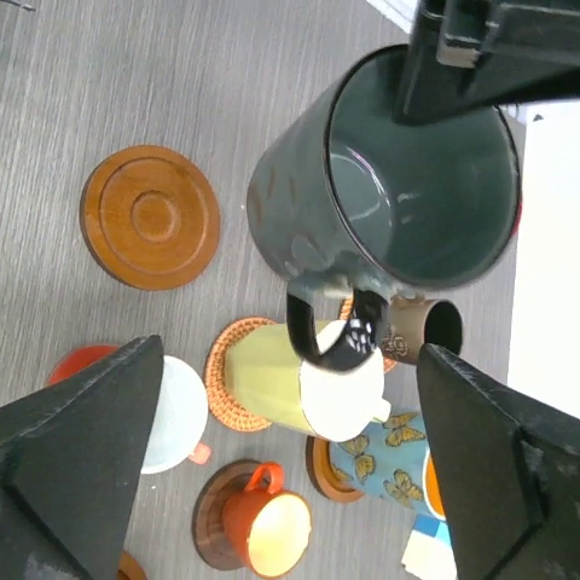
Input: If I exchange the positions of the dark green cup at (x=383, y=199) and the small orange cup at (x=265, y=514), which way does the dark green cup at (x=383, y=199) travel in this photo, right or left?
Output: Left.
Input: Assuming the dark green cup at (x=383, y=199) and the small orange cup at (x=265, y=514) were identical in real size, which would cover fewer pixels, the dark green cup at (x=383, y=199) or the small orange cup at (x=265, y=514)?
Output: The small orange cup.
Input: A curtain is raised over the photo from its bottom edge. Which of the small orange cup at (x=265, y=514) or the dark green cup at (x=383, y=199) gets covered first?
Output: The small orange cup.
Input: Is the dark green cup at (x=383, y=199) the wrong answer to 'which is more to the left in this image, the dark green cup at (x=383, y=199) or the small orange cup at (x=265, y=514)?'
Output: Yes.
